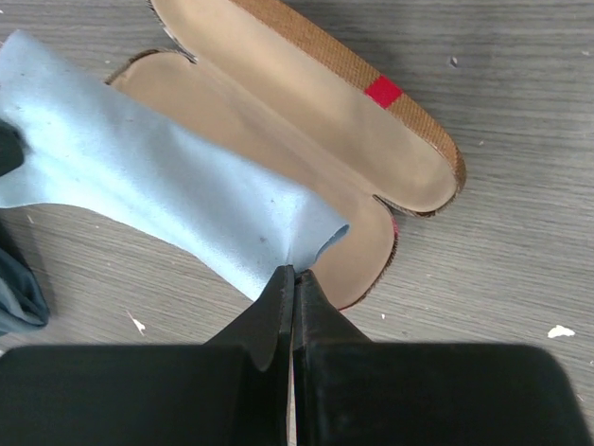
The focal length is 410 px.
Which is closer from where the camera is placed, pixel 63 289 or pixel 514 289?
pixel 514 289

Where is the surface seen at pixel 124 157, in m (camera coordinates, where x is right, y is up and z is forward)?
(-0.059, 0.022, 0.139)

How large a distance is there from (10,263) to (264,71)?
29.1 centimetres

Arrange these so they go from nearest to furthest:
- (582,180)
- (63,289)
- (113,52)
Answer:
(582,180), (113,52), (63,289)

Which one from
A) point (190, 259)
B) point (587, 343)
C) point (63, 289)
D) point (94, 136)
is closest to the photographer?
point (94, 136)

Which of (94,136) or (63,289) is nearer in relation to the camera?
(94,136)

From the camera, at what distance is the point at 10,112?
0.435ft

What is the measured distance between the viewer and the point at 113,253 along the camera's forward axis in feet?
0.981

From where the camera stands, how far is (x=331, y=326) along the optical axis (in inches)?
3.54

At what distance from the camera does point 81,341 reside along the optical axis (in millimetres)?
364

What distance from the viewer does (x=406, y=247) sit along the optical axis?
20.2cm

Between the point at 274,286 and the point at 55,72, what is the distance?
0.336 feet

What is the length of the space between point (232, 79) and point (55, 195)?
3.65 inches

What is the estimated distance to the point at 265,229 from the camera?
152 mm

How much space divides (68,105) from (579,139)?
0.609 feet

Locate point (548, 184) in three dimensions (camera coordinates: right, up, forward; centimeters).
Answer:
(10.3, 1.6, 16.6)

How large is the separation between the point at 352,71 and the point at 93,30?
0.579 ft

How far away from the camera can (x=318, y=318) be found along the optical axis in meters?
0.094

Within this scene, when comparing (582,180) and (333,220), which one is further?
(582,180)

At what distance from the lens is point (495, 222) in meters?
0.180

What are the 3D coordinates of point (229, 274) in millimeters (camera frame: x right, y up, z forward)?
(-25, -19, 152)

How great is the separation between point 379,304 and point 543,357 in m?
0.192

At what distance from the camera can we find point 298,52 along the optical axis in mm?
166
